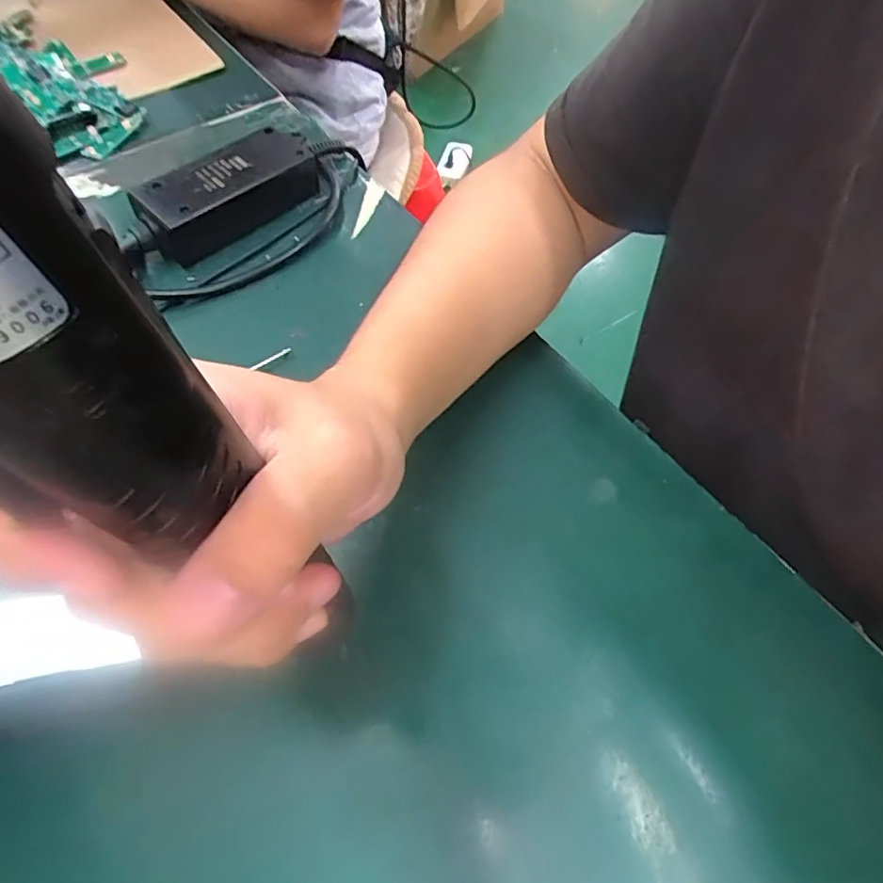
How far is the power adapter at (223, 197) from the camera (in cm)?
39.0
